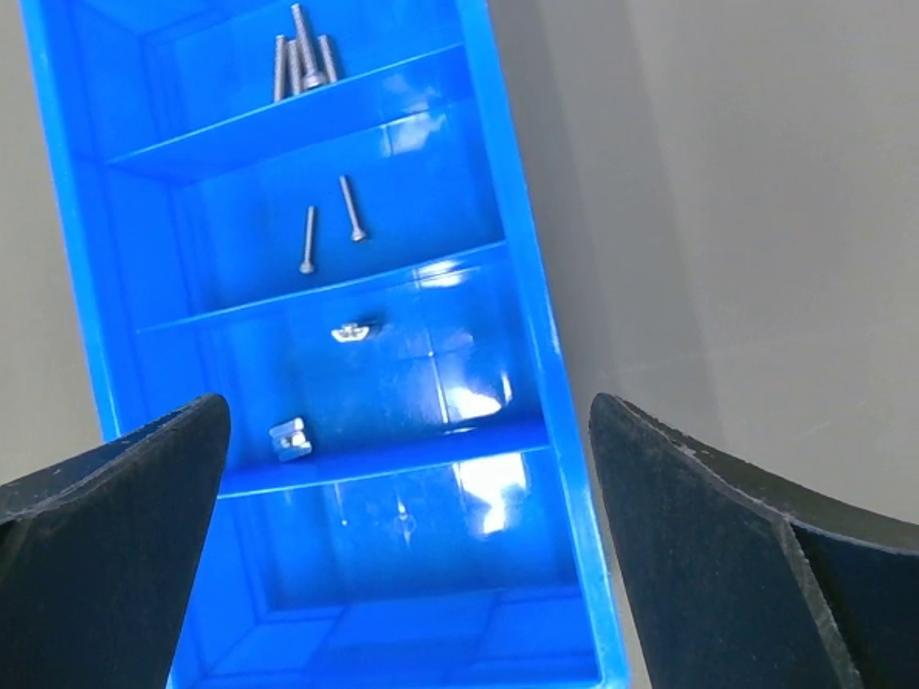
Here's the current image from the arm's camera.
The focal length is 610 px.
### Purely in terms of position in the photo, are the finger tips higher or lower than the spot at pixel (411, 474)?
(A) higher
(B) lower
A

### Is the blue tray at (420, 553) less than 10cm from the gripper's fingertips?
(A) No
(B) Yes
A

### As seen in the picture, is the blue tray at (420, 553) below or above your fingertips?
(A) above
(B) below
B

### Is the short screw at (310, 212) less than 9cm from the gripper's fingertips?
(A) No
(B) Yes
A

